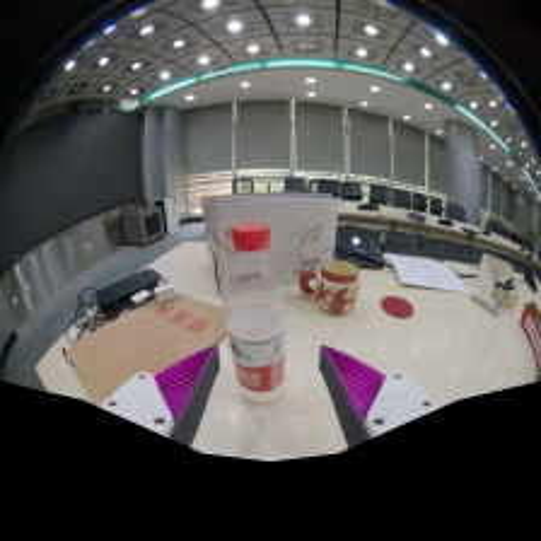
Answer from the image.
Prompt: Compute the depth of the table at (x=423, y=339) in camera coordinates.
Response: I'd say 0.32 metres.

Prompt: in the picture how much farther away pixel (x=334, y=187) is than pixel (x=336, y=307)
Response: Around 3.94 metres, I think.

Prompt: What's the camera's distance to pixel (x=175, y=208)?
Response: It's 3.82 metres away.

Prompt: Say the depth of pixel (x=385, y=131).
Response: Pixel (x=385, y=131) sits about 4.04 metres away.

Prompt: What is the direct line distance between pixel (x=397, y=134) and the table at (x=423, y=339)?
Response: 6.13 metres

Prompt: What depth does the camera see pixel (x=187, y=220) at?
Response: Somewhere near 4.68 metres.

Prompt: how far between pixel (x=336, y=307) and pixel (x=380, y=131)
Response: Roughly 5.85 metres in a straight line.

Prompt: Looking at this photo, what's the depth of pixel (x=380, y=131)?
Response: Roughly 4.06 metres from the viewpoint.

